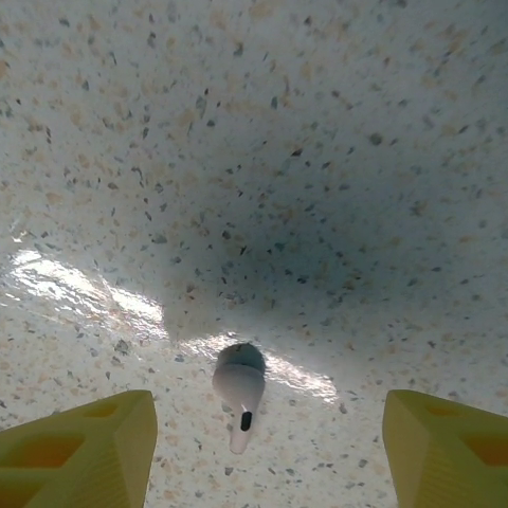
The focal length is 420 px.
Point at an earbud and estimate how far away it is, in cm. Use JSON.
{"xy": [238, 383], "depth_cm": 12.5}
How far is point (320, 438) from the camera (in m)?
0.140
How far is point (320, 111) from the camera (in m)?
0.117
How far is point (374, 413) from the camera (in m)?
0.137
